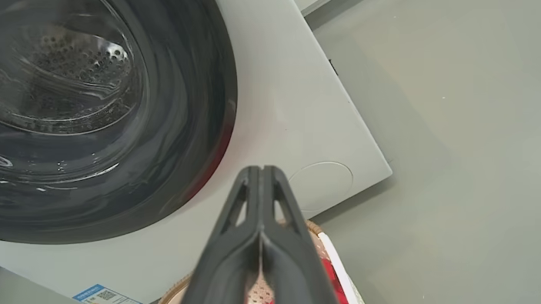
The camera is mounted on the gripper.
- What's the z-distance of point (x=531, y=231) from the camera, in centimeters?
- That's 47.4 cm.
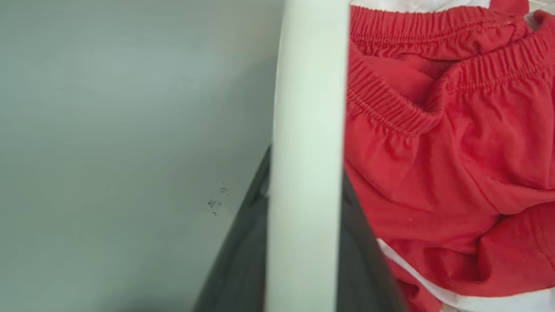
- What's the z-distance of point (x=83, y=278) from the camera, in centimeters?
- That's 34.1 cm.
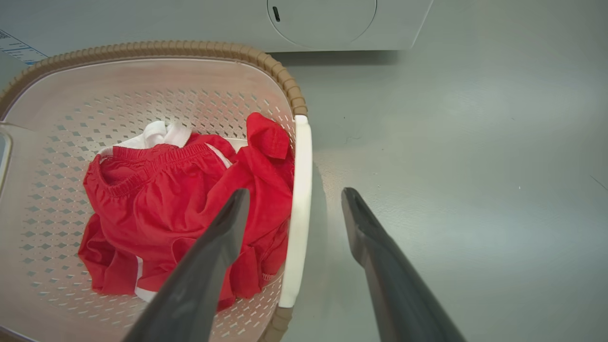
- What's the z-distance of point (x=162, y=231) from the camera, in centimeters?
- That's 22.4 cm.
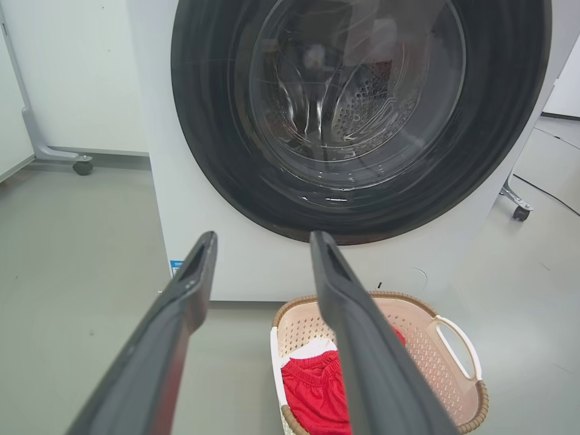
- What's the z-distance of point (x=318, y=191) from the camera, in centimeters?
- That's 48.7 cm.
